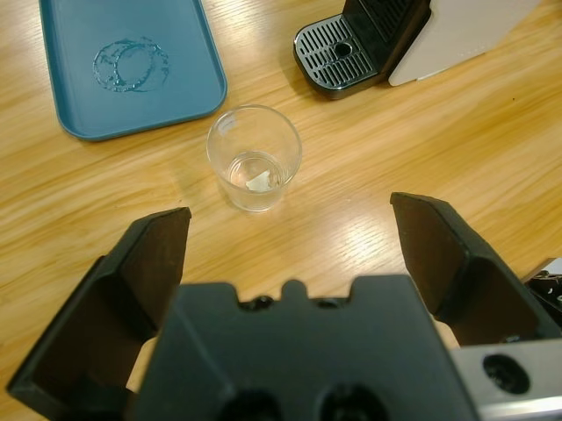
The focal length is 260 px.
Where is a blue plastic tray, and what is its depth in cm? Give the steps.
Position in the image: (135, 66)
Edges: (50, 73), (213, 45)
Span in pixels = √((213 - 50)² + (73 - 45)²) = 165 px
Physical span ≈ 17.1 cm
Depth = focal length × physical span / span in pixels = 260 × 17.1 / 165 = 26.9 cm
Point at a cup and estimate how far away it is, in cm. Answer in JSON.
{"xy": [255, 148], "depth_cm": 28.2}
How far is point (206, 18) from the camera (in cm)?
28.8
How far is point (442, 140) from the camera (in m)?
0.314
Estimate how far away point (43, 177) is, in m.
0.251
